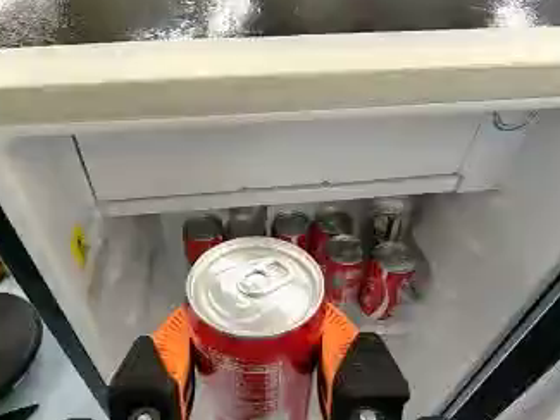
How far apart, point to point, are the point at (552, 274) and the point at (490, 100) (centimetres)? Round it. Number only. 21
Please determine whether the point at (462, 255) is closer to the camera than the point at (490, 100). No
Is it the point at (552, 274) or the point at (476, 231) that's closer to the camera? point at (552, 274)
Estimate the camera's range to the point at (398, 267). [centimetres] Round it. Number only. 51
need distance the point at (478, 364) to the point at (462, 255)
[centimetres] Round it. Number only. 13
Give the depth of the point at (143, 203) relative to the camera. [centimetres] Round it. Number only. 37
